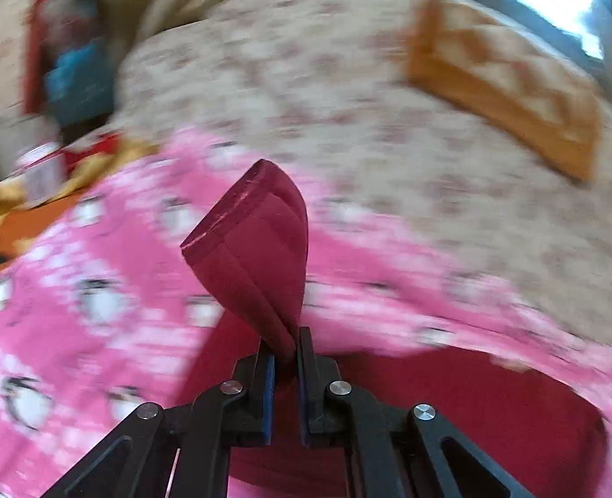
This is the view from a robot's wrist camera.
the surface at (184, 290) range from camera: 287 millimeters.
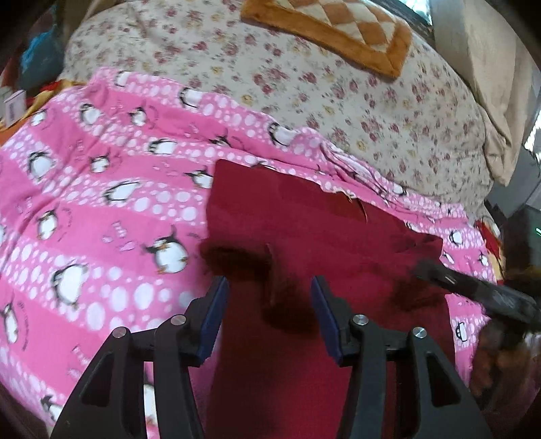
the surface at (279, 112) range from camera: 370 millimeters.
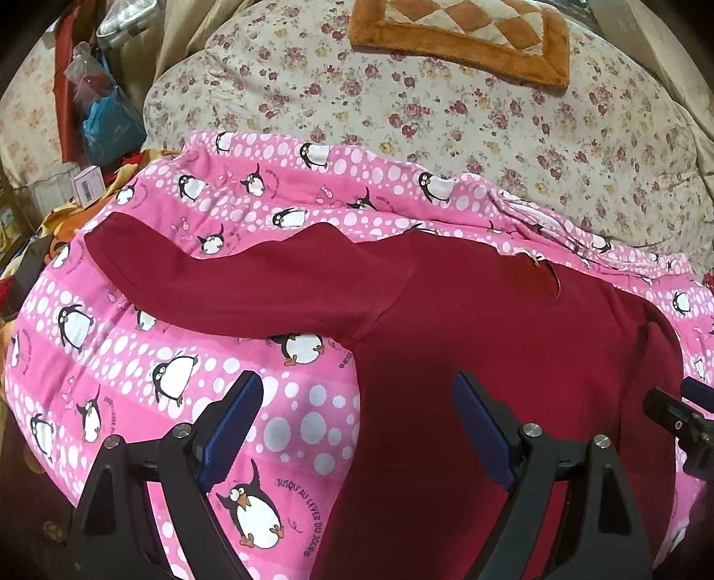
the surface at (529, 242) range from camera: 362 millimeters.
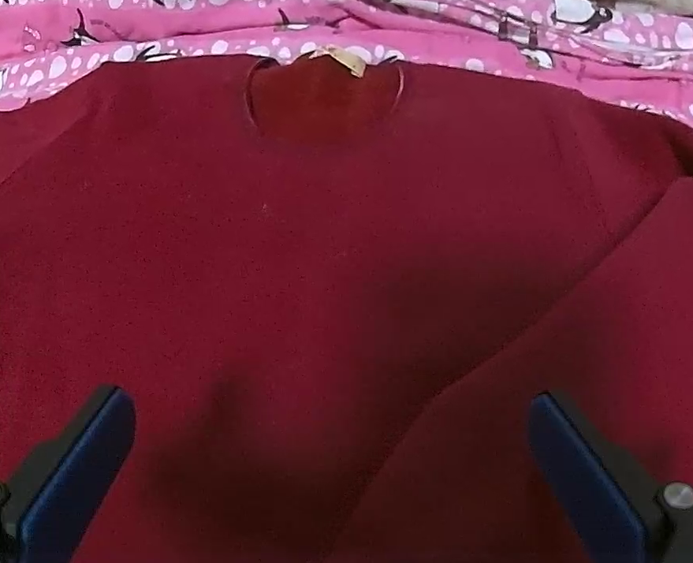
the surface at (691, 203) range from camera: 175 millimeters.
